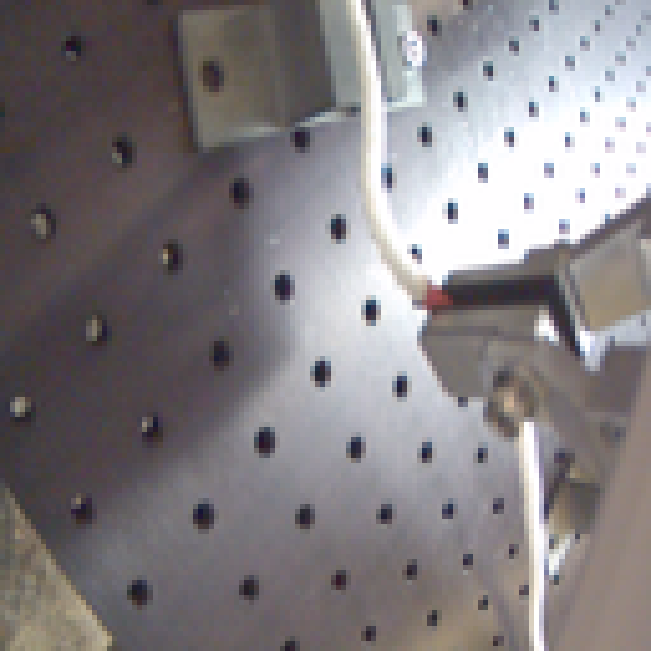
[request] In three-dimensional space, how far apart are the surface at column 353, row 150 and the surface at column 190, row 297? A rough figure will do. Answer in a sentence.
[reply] The straight-line distance between the surface at column 353, row 150 and the surface at column 190, row 297 is 3 inches.
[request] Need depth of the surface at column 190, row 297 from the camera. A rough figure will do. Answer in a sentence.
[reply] The estimated depth of the surface at column 190, row 297 from the camera is 6 inches.
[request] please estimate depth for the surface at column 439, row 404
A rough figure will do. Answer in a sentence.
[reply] The surface at column 439, row 404 lies at roughly 8 inches from the camera.
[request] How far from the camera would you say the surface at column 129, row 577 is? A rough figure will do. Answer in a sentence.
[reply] The picture puts the surface at column 129, row 577 at a depth of 5 inches.
